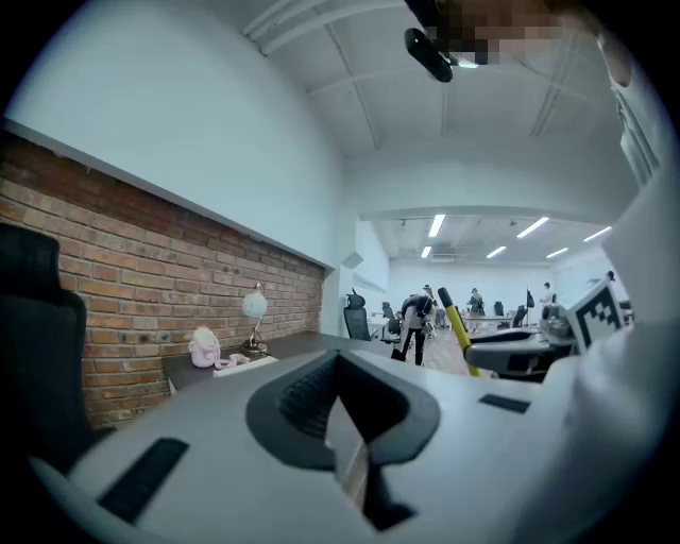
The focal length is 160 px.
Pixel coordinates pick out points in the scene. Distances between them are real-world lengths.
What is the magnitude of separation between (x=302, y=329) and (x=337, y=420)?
3.579 ft

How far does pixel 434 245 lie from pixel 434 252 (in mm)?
251

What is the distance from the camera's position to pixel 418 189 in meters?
1.58

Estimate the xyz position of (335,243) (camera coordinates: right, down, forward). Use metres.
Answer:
(-0.034, -0.308, 1.761)

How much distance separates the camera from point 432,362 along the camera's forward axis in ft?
7.53

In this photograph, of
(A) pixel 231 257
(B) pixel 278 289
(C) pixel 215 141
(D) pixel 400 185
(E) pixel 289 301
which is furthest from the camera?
(D) pixel 400 185

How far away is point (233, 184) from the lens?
2.120 ft

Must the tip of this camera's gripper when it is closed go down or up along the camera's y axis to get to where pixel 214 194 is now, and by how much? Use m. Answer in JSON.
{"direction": "up", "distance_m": 0.392}

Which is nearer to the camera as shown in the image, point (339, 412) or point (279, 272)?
point (339, 412)

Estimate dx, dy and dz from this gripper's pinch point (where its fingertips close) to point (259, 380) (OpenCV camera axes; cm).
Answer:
(-4.3, -0.4, -5.0)

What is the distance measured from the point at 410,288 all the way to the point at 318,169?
506.0cm

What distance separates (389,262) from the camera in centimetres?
562.2

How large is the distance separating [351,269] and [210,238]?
1566mm

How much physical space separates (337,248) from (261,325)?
1.13 m

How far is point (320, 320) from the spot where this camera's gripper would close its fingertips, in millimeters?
1664

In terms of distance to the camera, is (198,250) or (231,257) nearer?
(198,250)

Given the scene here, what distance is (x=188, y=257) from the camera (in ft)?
1.90

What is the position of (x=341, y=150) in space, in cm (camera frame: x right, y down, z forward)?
(4.7, -172.1, 195.7)

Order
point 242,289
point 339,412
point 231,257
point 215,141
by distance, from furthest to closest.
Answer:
point 242,289
point 231,257
point 215,141
point 339,412

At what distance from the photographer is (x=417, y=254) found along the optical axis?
16.772 feet

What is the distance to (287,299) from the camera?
1.23 m

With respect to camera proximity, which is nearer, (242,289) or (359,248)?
(242,289)

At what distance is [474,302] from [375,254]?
405.1 centimetres

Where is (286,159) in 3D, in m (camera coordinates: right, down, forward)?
(-0.371, -0.801, 0.984)

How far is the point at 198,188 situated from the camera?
0.49 m

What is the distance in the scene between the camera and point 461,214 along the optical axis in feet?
5.00

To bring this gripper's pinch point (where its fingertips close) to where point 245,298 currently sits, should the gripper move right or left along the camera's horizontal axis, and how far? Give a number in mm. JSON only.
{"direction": "left", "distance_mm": 478}
